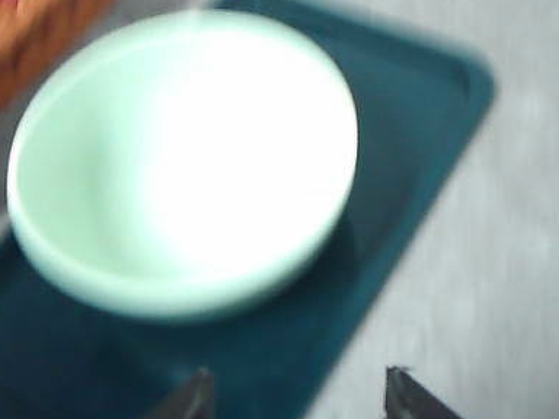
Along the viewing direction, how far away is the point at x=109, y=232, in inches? 11.0 inches
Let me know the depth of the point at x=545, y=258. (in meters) 0.279 meters
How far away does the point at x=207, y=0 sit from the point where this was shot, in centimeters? 38.1 centimeters
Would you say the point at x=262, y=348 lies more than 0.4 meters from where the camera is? no
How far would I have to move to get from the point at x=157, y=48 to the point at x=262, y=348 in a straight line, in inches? 5.2 inches
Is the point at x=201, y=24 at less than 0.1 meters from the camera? no
